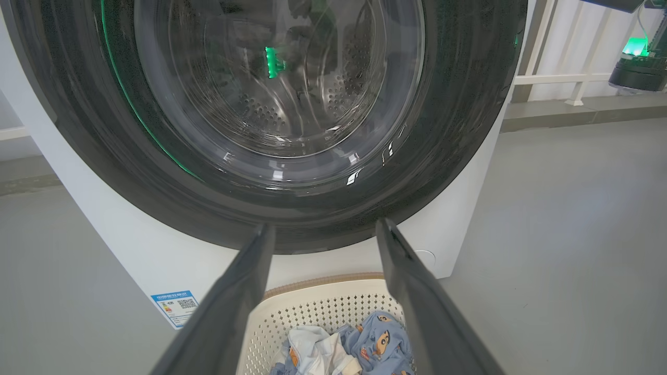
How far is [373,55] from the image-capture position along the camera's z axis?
0.315 m

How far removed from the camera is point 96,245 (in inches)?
27.89

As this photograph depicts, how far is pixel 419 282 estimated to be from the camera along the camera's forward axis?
7.5cm

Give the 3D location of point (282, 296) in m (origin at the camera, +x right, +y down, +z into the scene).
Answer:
(-0.083, 0.185, 0.414)

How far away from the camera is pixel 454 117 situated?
0.290m

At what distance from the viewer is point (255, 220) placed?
1.077ft

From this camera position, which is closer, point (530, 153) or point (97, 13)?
point (97, 13)

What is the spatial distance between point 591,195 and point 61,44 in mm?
1218

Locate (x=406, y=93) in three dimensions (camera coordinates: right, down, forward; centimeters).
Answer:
(9.0, -10.8, 31.3)

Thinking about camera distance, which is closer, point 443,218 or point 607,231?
point 443,218

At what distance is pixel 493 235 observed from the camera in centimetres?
66.8

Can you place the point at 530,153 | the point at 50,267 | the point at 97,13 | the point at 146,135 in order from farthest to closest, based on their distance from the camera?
the point at 530,153
the point at 50,267
the point at 146,135
the point at 97,13

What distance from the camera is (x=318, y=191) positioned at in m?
0.342

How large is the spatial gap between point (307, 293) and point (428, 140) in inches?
12.03

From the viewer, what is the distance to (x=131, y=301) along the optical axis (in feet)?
1.807

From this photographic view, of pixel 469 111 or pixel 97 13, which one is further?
pixel 469 111

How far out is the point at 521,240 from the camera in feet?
2.122

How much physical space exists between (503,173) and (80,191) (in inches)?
44.40

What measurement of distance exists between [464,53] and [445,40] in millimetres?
24

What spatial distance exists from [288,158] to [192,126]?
0.416 ft

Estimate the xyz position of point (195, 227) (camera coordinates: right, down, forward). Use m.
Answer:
(-0.172, 0.057, 0.318)

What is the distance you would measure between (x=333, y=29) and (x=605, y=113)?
1680 millimetres

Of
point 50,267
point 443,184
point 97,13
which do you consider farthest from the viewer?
point 50,267
